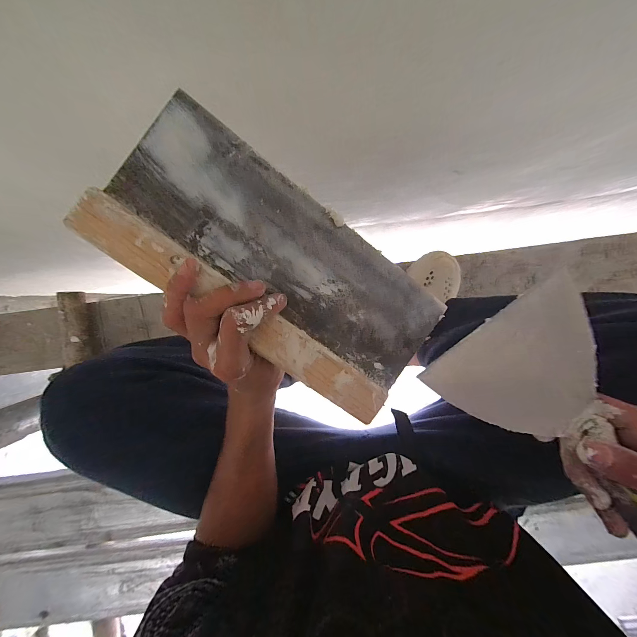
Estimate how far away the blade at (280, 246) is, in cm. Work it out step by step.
Endpoints: (125, 159), (398, 378)
Real span: about 25.3 cm
Span in the image = sqrt((398 - 125)^2 + (378 - 159)^2) = 350 px
Focal length: about 270 px
Distance from the camera = focal length * real span / span in the image = 270 * 25.3 / 350 = 19.5 cm
